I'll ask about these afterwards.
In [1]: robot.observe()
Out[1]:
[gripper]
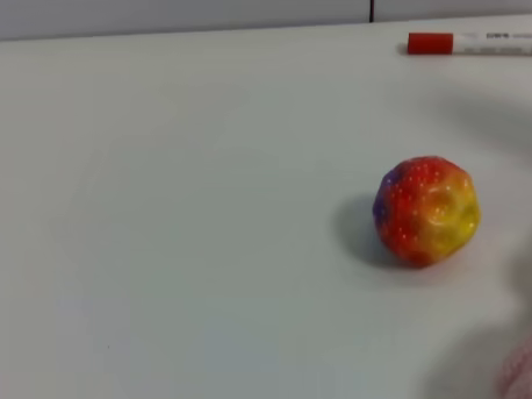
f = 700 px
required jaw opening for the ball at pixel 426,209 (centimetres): 6.5
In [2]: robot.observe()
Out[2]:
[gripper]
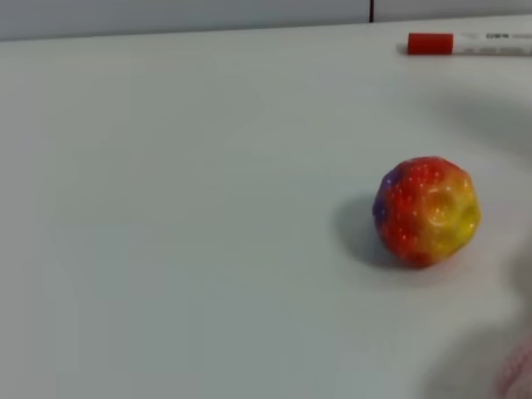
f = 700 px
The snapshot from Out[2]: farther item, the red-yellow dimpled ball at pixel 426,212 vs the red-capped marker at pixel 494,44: red-capped marker
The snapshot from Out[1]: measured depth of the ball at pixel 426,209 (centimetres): 43.0
